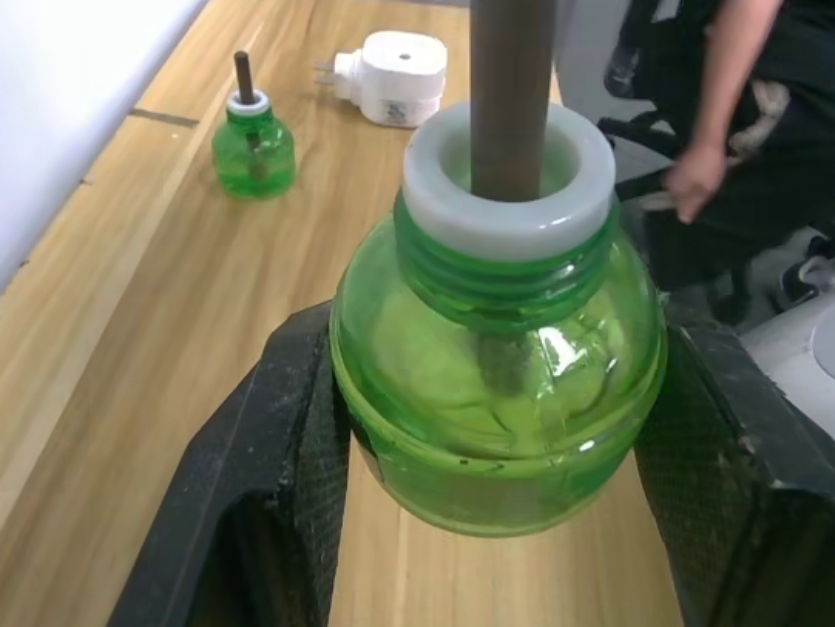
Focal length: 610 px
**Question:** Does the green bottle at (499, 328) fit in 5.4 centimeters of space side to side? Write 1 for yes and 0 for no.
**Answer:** 1

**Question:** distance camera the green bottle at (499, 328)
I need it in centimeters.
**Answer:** 6.5 centimeters

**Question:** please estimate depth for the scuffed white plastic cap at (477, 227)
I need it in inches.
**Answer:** 2.3 inches

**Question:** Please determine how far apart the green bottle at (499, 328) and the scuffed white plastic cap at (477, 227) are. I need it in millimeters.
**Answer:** 13 millimeters

